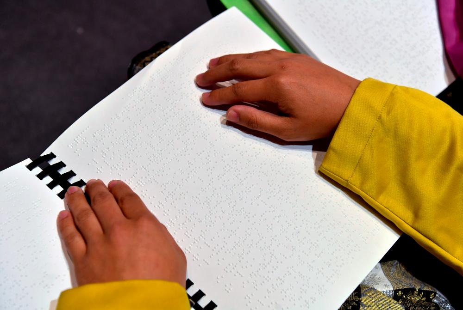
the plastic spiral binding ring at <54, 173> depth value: 51.8cm.
